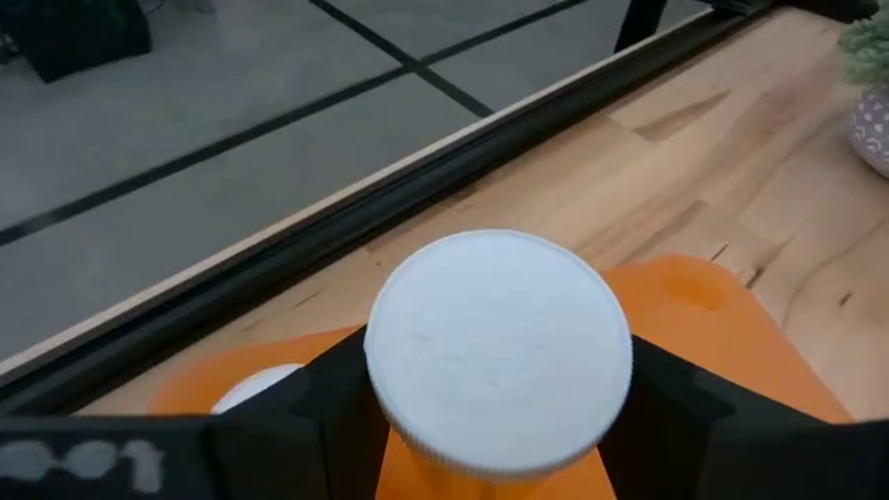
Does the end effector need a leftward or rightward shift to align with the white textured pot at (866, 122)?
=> I'm going with right.
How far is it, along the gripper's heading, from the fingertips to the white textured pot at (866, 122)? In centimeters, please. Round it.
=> 19 centimeters.
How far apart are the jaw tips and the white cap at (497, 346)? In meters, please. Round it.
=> About 0.03 meters straight-line.
